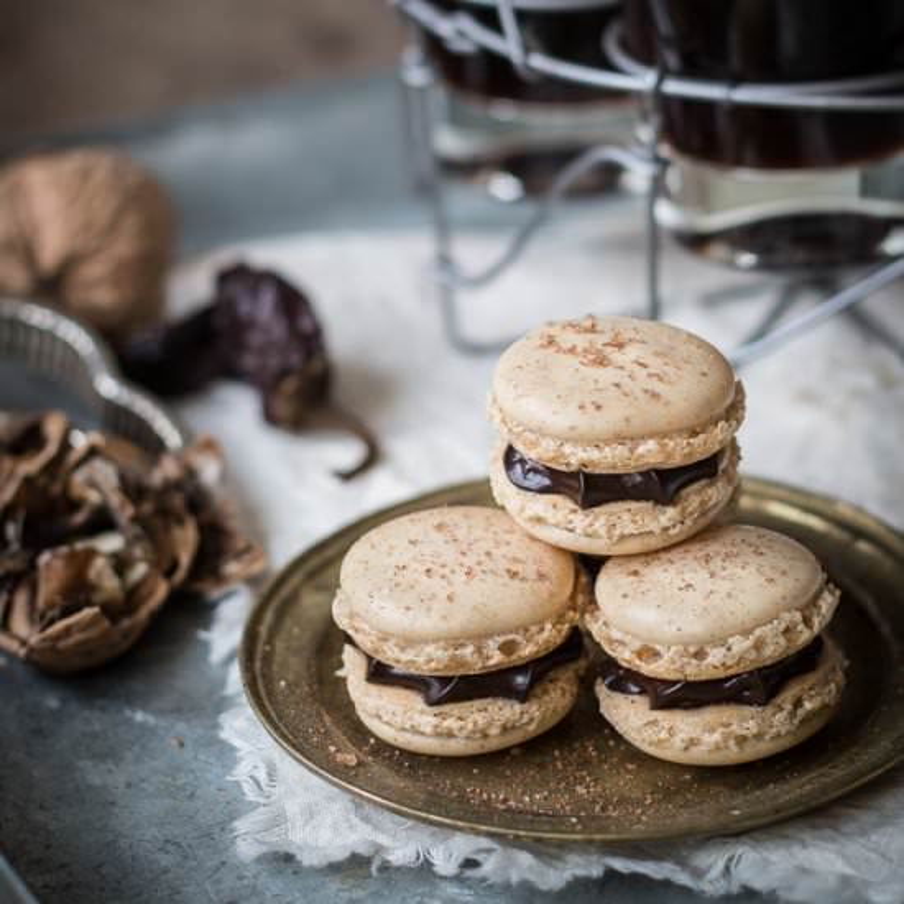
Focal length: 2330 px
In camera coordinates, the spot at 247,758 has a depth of 45.8 cm.
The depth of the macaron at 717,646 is 41.5 cm.
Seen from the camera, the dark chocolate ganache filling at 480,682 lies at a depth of 42.8 cm.
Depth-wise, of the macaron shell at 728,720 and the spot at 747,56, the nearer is the macaron shell at 728,720.
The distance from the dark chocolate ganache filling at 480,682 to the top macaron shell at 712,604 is 4.6 cm.
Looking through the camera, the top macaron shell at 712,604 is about 41.5 cm away.
